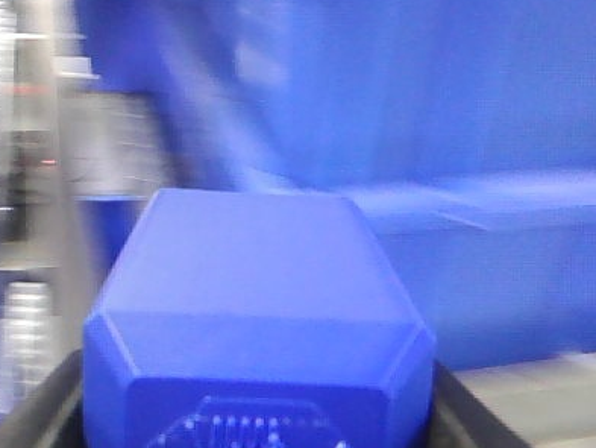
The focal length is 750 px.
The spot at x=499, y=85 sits 17.3 inches from the camera.
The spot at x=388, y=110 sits 16.8 inches from the camera.
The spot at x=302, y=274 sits 4.2 inches from the camera.
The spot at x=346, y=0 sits 15.1 inches from the camera.
